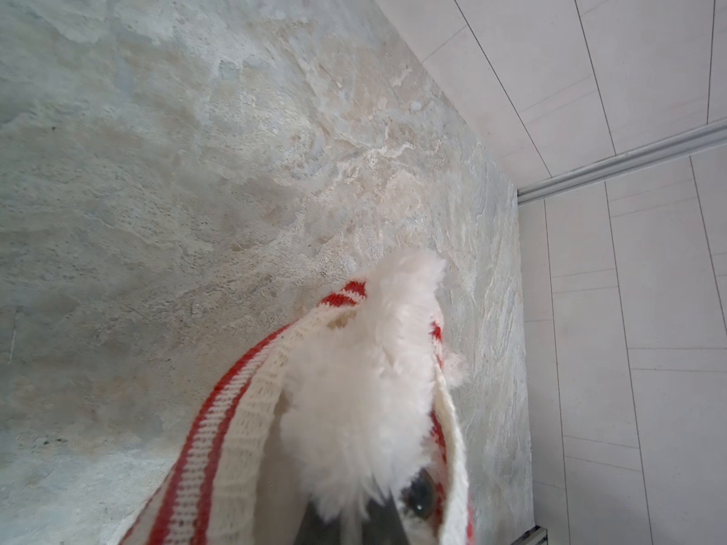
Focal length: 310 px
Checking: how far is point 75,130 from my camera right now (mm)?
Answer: 178 mm.
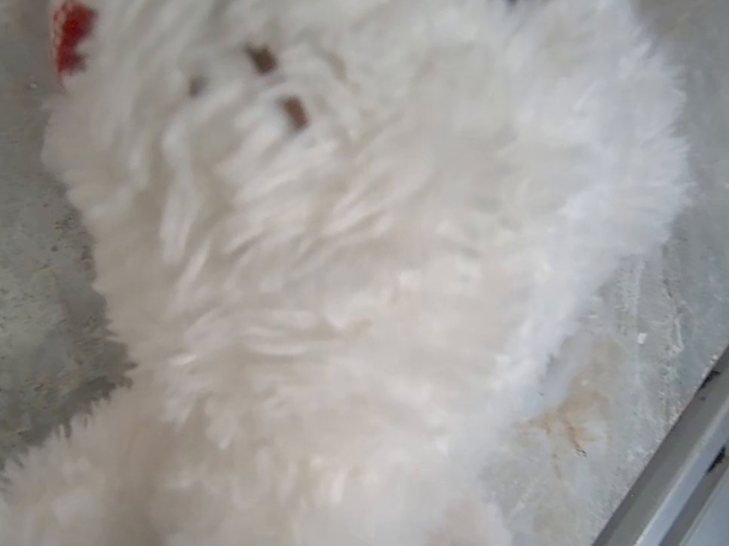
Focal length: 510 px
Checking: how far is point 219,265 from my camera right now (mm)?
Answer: 59 mm.
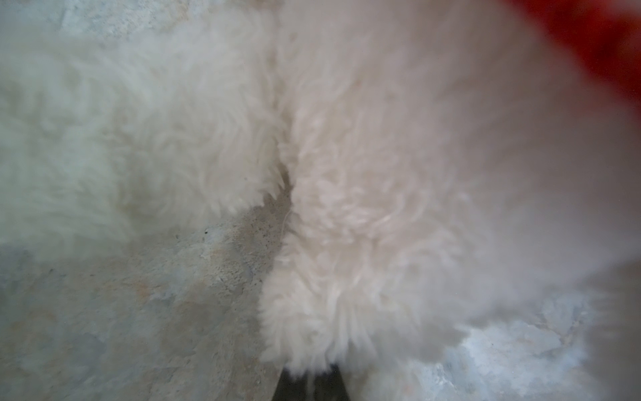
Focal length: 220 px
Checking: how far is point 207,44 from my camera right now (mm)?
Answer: 101 mm.
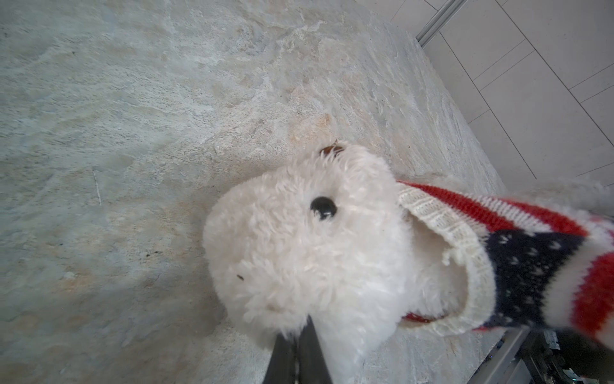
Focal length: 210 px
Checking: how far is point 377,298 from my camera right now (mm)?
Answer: 98 mm.
